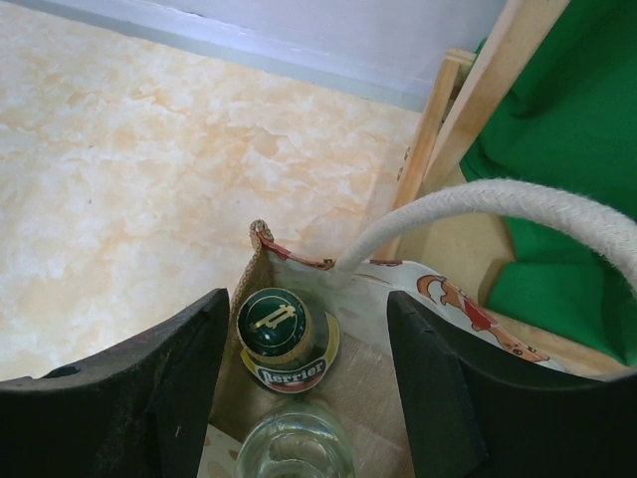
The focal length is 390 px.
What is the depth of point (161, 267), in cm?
33.7
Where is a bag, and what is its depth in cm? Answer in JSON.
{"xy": [370, 375], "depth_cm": 30.9}
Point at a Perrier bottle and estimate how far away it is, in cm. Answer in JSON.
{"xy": [289, 336], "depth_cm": 14.0}
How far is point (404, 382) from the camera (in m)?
0.117
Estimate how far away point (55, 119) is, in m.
0.380
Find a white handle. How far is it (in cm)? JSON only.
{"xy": [595, 224], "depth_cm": 8.6}
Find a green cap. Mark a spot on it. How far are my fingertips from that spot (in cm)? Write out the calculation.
Where the fingertips would meet: pixel (308, 295), depth ≈ 14.9 cm
Green cap: pixel (273, 323), depth ≈ 14.0 cm
Ahead = object depth − fingertip depth = 14.0 − 14.9 = -0.9 cm
Right of the fingertips ≈ -1.2 cm
Down from the fingertips ≈ 0.9 cm
Distance = √(ahead² + right² + down²) = √((-0.9)² + (-1.2)² + 0.9²) = 1.7 cm
